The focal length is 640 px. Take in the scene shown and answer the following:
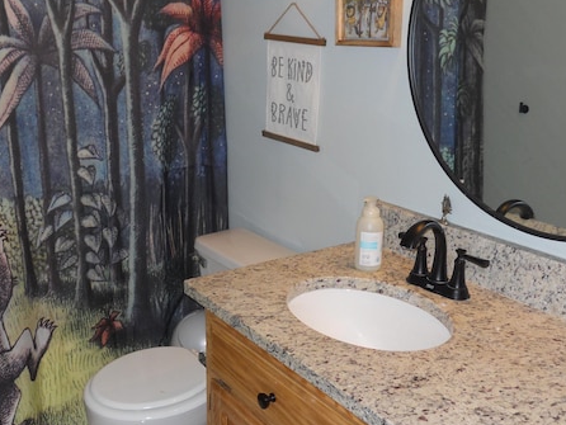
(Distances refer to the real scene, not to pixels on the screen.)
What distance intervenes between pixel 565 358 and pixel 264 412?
1.92ft

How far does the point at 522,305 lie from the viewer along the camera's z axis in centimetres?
143

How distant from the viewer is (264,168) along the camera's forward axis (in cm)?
225

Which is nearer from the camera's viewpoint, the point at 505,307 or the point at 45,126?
the point at 505,307

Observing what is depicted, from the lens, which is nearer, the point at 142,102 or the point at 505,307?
the point at 505,307

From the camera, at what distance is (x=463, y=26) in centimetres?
149

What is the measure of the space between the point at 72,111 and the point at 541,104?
1419 mm

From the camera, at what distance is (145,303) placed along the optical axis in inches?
94.9

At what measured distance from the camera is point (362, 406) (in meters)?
1.06

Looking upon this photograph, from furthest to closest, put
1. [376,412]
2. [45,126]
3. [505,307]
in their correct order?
1. [45,126]
2. [505,307]
3. [376,412]

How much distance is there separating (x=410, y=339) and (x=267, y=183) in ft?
3.04

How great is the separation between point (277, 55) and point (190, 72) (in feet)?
1.27

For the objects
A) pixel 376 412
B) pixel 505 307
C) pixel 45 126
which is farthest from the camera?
pixel 45 126

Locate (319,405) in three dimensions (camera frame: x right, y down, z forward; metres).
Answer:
(0.06, 0.35, 1.19)

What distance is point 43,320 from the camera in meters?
2.21

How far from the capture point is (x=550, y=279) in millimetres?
1378

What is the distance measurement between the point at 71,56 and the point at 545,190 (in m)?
1.47

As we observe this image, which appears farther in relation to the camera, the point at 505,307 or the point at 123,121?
the point at 123,121

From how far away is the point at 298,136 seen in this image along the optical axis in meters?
2.02

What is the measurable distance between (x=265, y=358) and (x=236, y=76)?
1267 millimetres

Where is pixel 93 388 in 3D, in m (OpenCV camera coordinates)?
(-0.58, 0.54, 1.93)

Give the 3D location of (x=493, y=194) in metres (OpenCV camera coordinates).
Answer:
(0.47, -0.04, 1.49)

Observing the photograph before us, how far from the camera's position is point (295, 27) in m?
1.97
